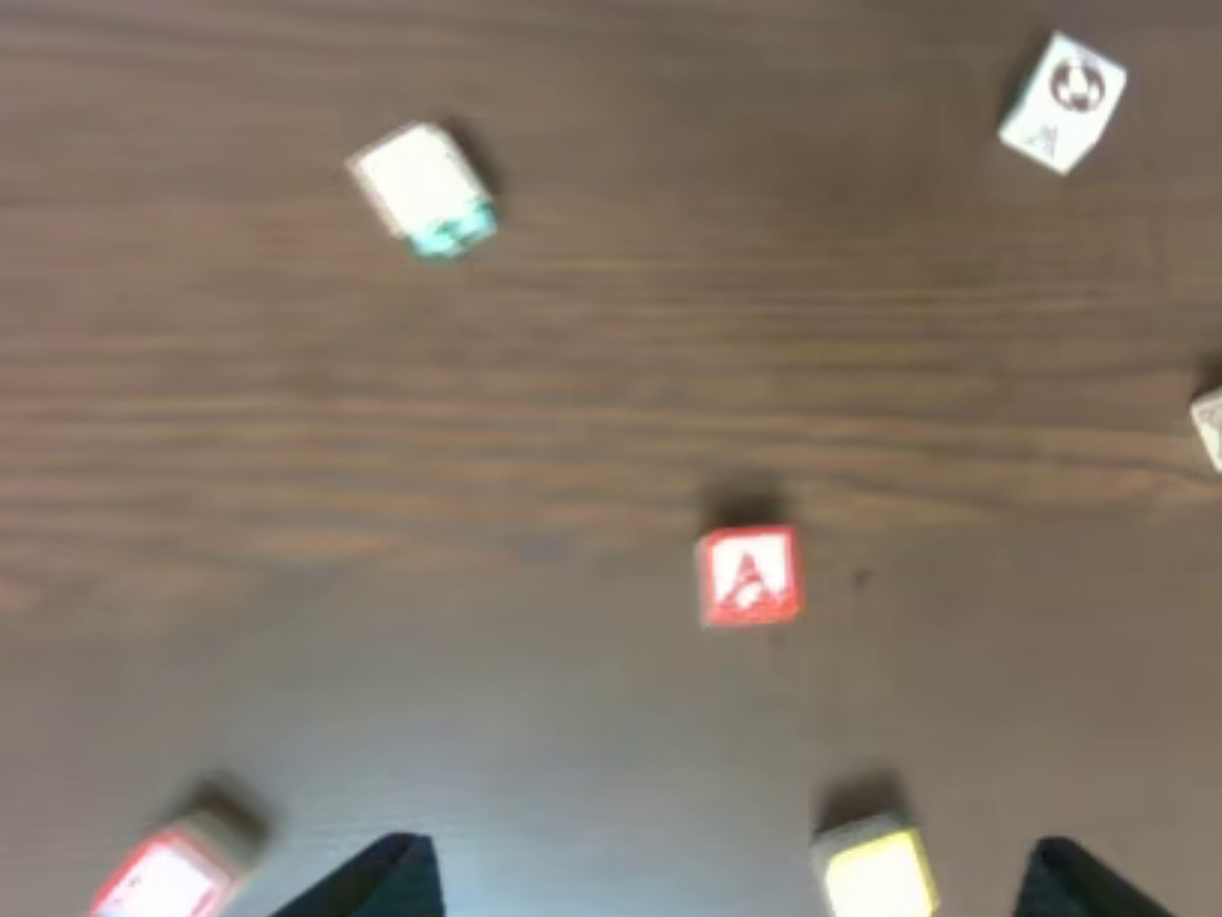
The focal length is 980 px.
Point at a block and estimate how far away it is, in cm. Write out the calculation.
Location: (1076, 88)
Opposite edges: (1027, 85), (1103, 127)
Size in pixels = √((1103 - 1027)² + (127 - 85)²) = 87 px
Physical size ≈ 3.1 cm
Distance = focal length × physical size / size in pixels = 980 × 3.1 / 87 = 34.9 cm
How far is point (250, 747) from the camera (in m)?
0.337
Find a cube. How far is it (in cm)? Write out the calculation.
Location: (750, 585)
Opposite edges: (699, 580), (797, 572)
Size in pixels = √((797 - 699)² + (580 - 572)²) = 98 px
Physical size ≈ 3.3 cm
Distance = focal length × physical size / size in pixels = 980 × 3.3 / 98 = 33.0 cm
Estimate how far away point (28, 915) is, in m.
0.327
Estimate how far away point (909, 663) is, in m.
0.361
